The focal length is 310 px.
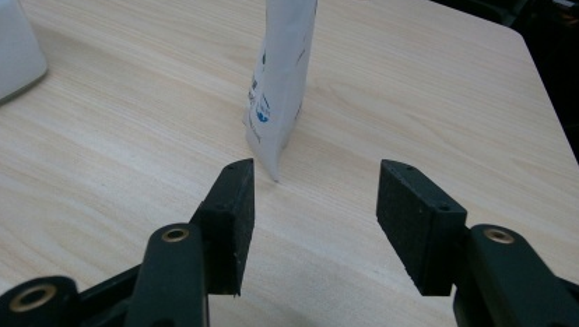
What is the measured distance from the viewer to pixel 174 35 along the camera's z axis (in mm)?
263

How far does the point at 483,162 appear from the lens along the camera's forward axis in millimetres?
228

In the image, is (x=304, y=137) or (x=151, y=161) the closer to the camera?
(x=151, y=161)

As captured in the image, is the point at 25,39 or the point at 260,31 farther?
the point at 260,31

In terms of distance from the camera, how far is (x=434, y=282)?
0.073 meters

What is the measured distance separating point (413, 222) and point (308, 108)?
0.163 metres

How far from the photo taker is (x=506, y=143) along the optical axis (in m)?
0.252

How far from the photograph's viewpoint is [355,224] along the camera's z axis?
168 millimetres

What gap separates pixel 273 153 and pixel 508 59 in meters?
0.378

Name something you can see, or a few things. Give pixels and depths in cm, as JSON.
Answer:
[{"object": "upright pouch", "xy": [283, 80], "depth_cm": 13.1}]

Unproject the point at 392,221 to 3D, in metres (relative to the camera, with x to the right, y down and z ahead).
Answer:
(0.031, 0.017, 0.090)

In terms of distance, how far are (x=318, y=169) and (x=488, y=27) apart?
0.432m

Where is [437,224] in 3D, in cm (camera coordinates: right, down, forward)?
(3.4, 1.4, 6.9)

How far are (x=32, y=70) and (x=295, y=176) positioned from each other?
0.176 metres

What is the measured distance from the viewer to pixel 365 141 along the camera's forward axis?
21.7 cm

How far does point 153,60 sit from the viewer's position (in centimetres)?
23.3

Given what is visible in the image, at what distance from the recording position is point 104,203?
148mm

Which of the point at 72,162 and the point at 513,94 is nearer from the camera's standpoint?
the point at 72,162
